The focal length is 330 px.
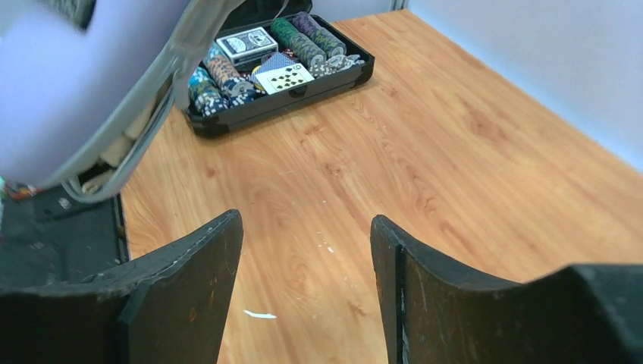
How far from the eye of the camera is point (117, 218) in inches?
15.60

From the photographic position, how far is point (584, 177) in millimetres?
481

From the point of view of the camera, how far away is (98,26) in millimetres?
117

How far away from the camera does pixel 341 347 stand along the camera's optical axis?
1.040 feet

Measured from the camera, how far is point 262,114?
1.654 feet

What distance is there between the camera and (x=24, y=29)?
0.434 ft

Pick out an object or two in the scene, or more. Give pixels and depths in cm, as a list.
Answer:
- case (68, 83): 12.6 cm

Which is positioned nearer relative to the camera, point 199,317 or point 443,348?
point 443,348

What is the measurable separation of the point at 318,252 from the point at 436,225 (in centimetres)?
15.5

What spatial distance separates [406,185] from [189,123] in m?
0.34

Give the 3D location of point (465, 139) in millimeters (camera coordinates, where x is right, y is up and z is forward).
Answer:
(238, 66, 522)

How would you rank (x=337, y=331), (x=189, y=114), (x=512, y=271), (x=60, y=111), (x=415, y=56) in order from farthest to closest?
(x=415, y=56) > (x=189, y=114) > (x=512, y=271) > (x=337, y=331) > (x=60, y=111)

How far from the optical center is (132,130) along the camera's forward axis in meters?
0.14

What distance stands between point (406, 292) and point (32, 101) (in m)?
0.16

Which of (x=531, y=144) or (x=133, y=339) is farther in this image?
(x=531, y=144)

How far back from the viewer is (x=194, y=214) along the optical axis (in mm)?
406

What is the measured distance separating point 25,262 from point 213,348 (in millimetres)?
371

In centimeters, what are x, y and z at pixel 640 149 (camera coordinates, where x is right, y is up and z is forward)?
(49.8, 4.8, 49.9)
